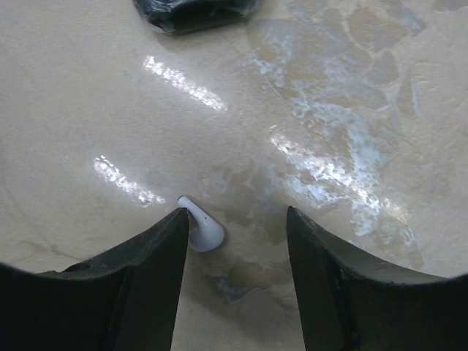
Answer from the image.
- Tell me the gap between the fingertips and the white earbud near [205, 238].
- 22 mm.
